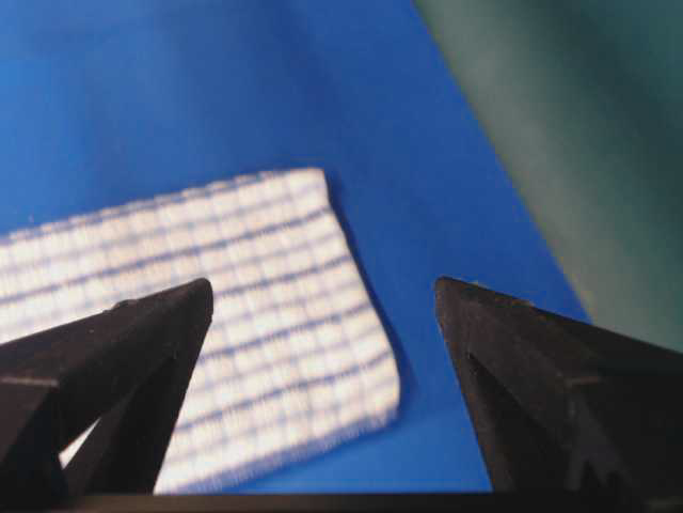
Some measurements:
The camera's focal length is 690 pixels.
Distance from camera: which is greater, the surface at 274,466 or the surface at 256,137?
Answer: the surface at 256,137
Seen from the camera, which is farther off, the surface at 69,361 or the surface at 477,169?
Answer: the surface at 477,169
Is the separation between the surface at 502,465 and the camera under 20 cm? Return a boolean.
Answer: true
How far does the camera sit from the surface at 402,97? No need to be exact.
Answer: about 41 cm
